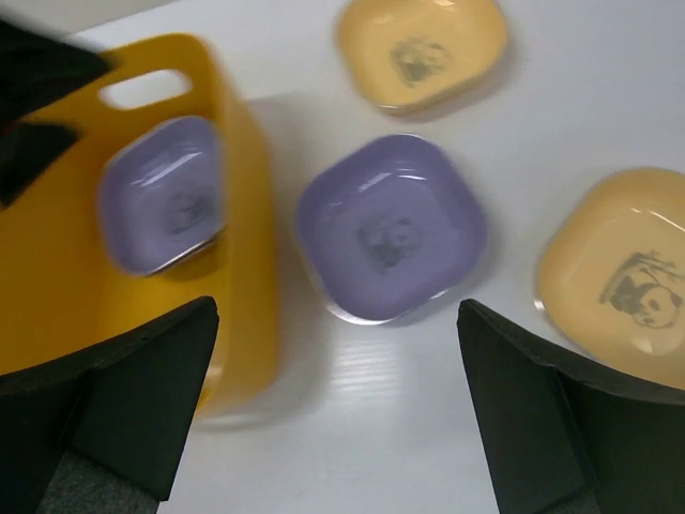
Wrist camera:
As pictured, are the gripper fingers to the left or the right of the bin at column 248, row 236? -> Right.
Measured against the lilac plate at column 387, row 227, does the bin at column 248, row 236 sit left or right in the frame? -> Left.
